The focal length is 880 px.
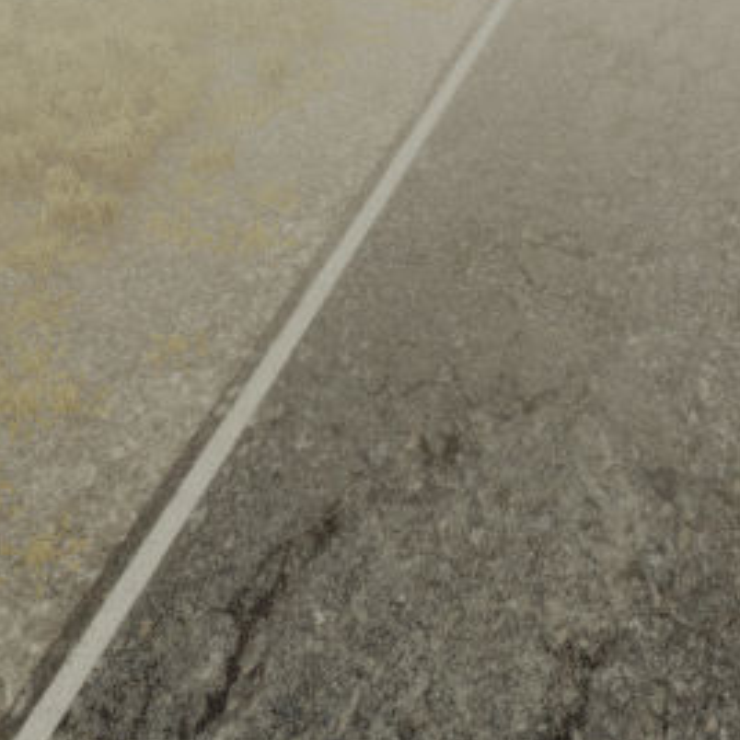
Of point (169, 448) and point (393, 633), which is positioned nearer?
point (393, 633)

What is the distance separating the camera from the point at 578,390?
666cm

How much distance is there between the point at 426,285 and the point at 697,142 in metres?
3.55

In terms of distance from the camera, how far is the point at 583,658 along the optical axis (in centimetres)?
517

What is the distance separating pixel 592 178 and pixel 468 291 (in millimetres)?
2136

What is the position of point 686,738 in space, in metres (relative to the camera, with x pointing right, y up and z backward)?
(1.51, -1.83, -4.92)

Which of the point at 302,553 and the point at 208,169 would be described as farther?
the point at 208,169

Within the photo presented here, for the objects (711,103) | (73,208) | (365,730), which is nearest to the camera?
(365,730)

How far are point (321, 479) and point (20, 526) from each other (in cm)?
203

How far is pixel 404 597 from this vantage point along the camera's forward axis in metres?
5.32

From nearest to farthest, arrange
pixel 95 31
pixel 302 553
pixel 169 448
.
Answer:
pixel 302 553 < pixel 169 448 < pixel 95 31

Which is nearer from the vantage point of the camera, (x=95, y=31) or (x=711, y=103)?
(x=711, y=103)

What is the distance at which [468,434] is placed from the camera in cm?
628

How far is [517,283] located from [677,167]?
8.04 ft

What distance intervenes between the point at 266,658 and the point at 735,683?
245 cm

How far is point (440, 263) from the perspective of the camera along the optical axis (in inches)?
302

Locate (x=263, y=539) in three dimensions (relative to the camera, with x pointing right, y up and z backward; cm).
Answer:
(-69, -105, -552)

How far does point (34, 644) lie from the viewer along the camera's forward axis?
4.99 m

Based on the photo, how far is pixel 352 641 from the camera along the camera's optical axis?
5083mm

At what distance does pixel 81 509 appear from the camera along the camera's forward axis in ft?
18.8

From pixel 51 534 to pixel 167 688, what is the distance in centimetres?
130

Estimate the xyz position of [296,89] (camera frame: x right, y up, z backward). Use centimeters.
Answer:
(-88, 324, -1011)

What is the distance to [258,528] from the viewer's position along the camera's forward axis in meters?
5.58
